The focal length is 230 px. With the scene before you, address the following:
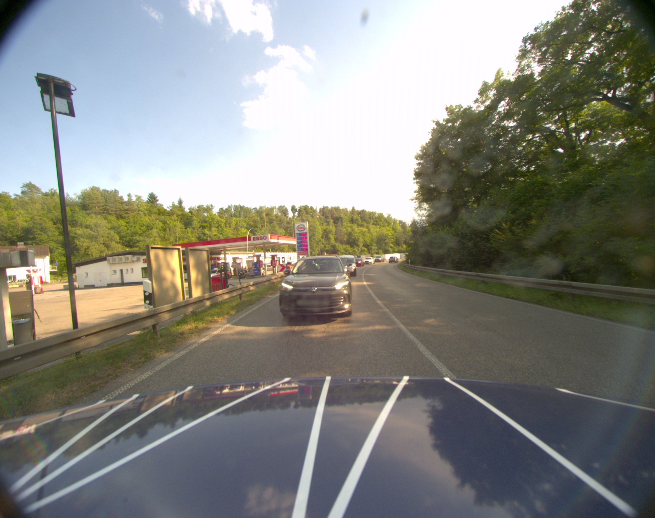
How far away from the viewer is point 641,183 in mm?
6953

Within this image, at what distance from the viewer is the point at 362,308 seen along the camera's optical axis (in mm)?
7453

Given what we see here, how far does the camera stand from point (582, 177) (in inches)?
541

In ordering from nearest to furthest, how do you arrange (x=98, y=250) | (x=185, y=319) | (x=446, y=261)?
(x=185, y=319), (x=446, y=261), (x=98, y=250)

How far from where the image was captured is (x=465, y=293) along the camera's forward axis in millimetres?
10201

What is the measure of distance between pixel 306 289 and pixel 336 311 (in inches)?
34.2

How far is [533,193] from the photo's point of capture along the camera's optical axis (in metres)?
18.4

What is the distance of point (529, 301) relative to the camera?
7.40 m

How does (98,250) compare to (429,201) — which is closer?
(429,201)

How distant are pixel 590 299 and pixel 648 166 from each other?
202 inches

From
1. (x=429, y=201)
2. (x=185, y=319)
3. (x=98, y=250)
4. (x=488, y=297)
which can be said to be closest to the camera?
(x=185, y=319)

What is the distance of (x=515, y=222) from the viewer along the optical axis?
52.2ft

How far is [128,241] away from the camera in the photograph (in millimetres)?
77064

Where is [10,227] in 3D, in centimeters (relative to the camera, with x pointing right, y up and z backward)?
(-8554, 917, -6187)

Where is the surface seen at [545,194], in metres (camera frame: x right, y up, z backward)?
(14.75, 4.57, -15.61)

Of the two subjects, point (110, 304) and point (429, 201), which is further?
point (429, 201)

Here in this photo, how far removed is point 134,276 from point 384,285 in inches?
1407

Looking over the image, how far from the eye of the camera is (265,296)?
33.8 ft

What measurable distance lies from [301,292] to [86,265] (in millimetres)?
45440

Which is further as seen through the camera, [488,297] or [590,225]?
[488,297]

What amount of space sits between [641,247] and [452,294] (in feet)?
17.3

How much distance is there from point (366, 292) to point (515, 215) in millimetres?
13333

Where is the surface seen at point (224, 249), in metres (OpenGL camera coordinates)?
(-16.44, 1.94, -36.23)
